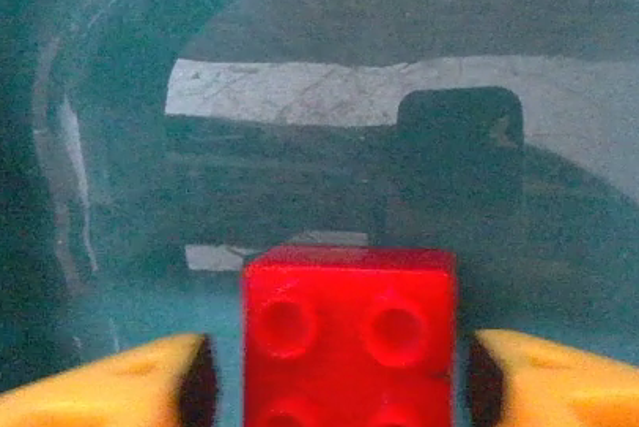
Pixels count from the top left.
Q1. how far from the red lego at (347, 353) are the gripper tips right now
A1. About 0.9 centimetres.

